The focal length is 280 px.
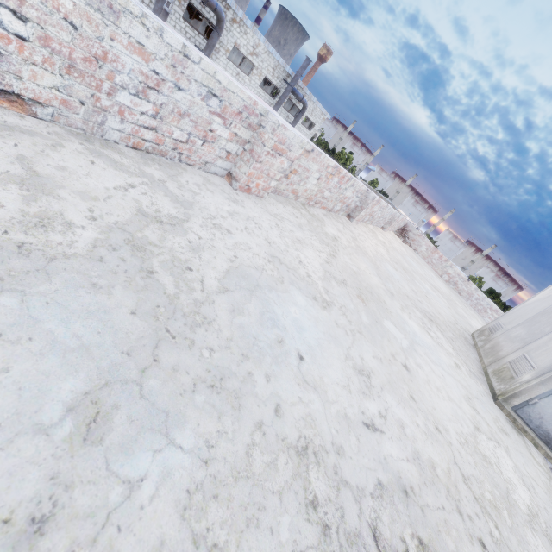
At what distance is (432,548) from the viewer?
1.33 metres

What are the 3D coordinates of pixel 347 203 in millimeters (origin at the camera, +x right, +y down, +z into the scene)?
(1579, -1598, 6125)

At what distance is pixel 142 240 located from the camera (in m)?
1.48

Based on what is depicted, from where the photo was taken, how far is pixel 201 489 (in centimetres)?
87

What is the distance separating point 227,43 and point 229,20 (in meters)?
1.41

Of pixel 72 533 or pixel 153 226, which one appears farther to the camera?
pixel 153 226

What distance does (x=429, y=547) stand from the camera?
132cm

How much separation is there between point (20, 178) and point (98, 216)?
1.07 feet

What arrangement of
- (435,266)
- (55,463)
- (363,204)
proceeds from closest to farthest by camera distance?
(55,463) < (363,204) < (435,266)

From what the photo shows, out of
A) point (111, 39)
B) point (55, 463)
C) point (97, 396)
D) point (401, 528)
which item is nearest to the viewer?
point (55, 463)

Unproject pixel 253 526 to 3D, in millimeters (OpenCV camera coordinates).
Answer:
(-74, 814, 896)

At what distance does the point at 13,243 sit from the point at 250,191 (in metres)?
2.38

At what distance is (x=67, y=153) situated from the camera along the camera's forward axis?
1.57m

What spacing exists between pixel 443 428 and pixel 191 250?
247 centimetres

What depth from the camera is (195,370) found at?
1150 mm

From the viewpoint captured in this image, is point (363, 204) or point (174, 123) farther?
point (363, 204)

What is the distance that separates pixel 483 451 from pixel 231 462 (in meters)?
2.71

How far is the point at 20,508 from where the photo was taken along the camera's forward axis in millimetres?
621

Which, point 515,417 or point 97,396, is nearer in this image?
point 97,396

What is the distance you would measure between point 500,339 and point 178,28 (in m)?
24.6

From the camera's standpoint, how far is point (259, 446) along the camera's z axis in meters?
1.10

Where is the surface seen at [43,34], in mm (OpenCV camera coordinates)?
(-1146, -1193, 1361)

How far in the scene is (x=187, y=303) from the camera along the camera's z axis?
1.38 m
